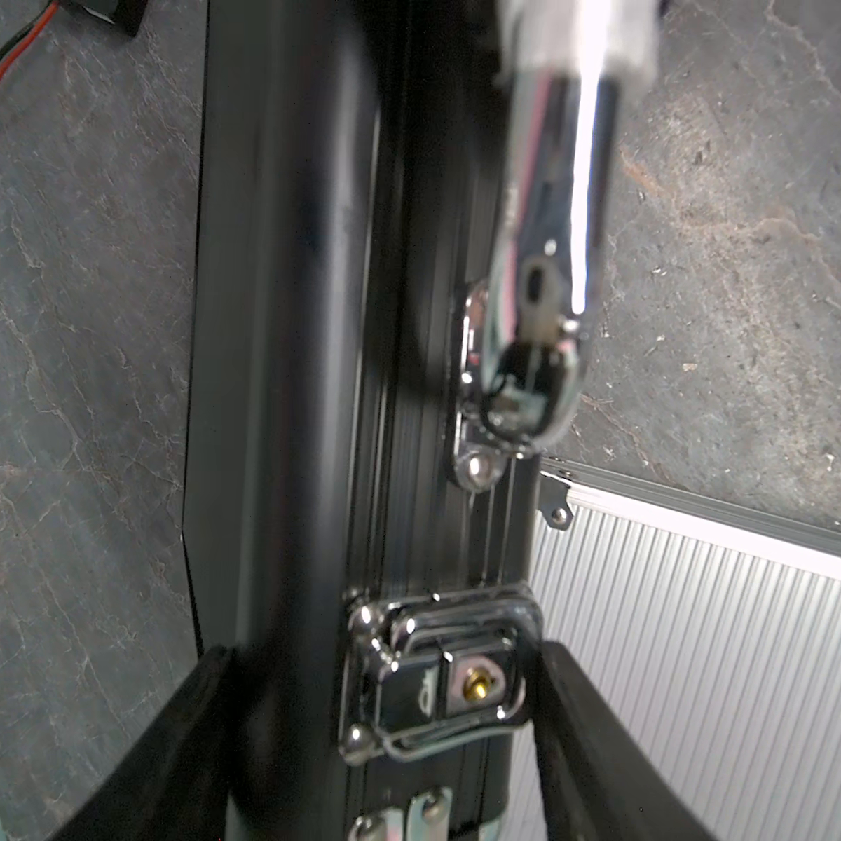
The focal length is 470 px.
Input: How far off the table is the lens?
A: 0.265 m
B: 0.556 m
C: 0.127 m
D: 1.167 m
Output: A: 0.265 m
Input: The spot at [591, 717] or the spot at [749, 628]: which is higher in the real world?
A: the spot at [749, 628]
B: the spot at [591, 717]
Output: B: the spot at [591, 717]
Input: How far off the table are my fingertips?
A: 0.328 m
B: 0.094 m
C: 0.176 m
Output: C: 0.176 m
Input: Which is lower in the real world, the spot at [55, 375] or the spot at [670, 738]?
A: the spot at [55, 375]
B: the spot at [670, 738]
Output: A: the spot at [55, 375]
